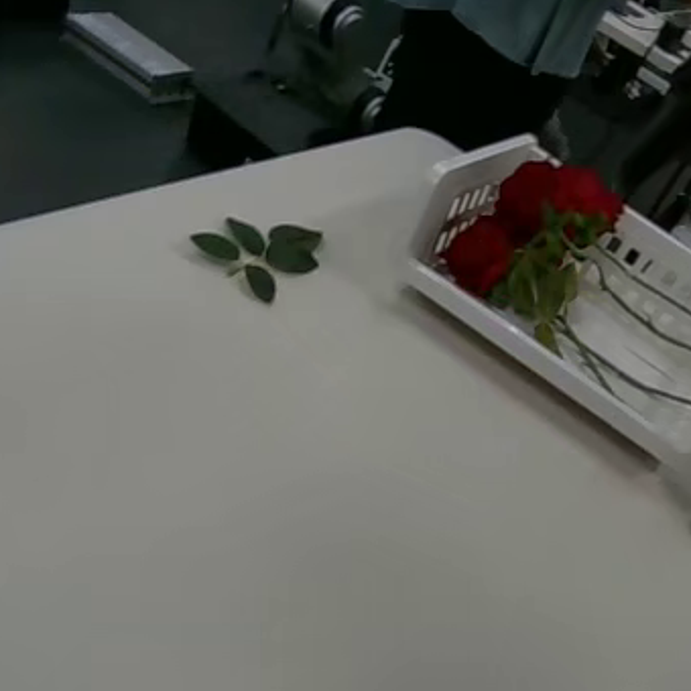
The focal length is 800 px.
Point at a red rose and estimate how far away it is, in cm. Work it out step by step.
Location: (480, 257)
Edge pixels: (459, 233), (503, 278)
Apparent size = sqrt((503 - 459)^2 + (278 - 233)^2) = 63 px
Actual size: about 6.4 cm
Depth = focal length * actual size / apparent size = 800 * 6.4 / 63 = 81.3 cm
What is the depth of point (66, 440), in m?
0.489
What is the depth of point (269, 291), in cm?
68.4
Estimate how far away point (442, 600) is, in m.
0.525
